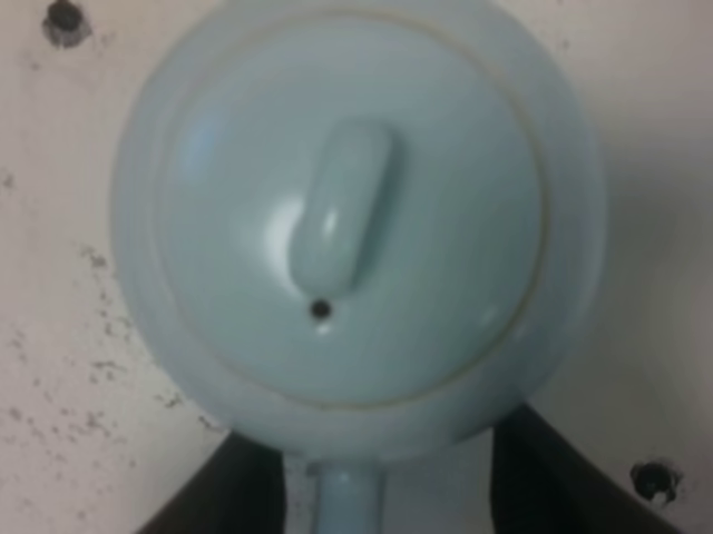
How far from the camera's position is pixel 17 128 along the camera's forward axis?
6.11 inches

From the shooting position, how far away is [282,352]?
7.7cm

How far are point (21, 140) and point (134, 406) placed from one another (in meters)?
0.066

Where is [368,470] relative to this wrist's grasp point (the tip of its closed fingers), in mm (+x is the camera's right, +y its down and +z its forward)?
(-3, -5, -33)

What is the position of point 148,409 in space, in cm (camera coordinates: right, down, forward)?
(-4.8, 3.2, 15.6)

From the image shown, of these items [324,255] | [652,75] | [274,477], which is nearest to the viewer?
[324,255]

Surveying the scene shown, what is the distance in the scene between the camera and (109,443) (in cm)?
15.7

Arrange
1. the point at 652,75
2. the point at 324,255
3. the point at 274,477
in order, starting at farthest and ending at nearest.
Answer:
the point at 652,75, the point at 274,477, the point at 324,255

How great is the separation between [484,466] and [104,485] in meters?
0.088

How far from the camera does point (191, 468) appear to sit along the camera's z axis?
15.6 cm

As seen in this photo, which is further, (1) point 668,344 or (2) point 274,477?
(1) point 668,344

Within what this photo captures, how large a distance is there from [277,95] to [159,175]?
1.7 cm

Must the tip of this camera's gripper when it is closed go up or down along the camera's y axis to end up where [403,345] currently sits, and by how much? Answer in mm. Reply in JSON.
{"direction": "up", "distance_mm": 22}

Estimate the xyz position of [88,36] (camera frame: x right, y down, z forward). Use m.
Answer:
(-0.060, -0.053, 0.153)

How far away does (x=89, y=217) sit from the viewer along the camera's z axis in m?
0.155

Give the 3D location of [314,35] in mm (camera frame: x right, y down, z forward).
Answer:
(-5, -28, 81)

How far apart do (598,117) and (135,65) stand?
104 mm

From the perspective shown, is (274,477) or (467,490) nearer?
(274,477)

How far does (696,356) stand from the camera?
14.9cm

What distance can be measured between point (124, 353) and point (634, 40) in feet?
0.438

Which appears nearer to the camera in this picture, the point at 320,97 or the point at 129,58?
the point at 320,97

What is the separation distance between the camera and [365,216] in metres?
0.073

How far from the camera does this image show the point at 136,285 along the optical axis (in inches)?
3.37

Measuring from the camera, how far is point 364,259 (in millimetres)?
74

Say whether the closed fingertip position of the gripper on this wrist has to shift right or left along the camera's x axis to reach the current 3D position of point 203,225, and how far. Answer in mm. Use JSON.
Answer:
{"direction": "left", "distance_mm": 23}

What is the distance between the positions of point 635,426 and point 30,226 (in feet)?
0.471

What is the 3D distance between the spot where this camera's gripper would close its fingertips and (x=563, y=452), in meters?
0.032
